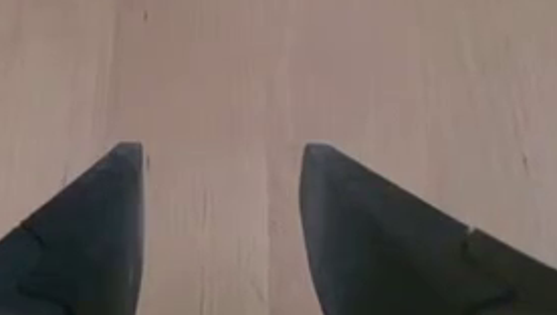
Seen from the camera, the point at (x=116, y=95) lies at a depth of 191 millimetres.
As for the point at (x=388, y=85) and the point at (x=412, y=295), the farther away is the point at (x=388, y=85).
The picture puts the point at (x=43, y=140) at a depth of 185 millimetres.
Along the camera's viewing axis, the point at (x=529, y=85) is 207 millimetres out.
Measured in 3D, the distance from the point at (x=43, y=140) to the point at (x=412, y=295) is 139 millimetres.
Measured in 3D, the distance from the point at (x=116, y=95) to the point at (x=388, y=85) is 81 millimetres.
From the viewpoint of this photo, the point at (x=319, y=120) is 197 millimetres away.
The z-distance from the camera to the point at (x=220, y=255) is 183 millimetres.
